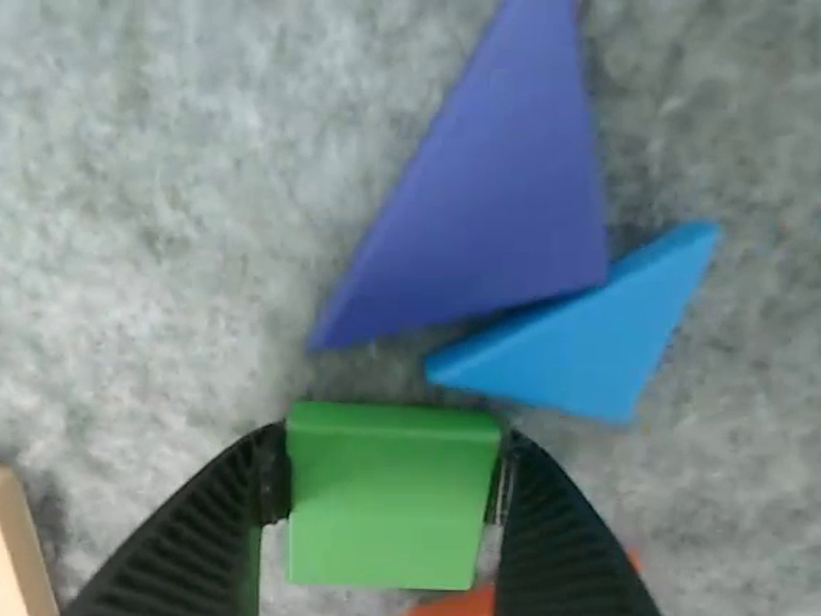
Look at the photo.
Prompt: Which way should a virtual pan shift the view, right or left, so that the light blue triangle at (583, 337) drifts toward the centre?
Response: Right.

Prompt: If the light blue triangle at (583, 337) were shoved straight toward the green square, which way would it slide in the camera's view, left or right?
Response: Left.

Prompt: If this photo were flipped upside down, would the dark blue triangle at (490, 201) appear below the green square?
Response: Yes.

